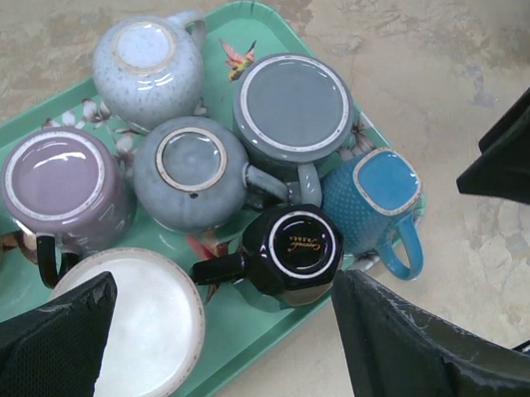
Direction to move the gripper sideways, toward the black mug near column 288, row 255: right.
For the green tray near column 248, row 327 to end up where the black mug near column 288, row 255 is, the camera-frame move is 3 cm to the right, 7 cm up and 9 cm back.
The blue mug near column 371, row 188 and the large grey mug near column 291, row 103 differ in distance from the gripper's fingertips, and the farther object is the large grey mug.
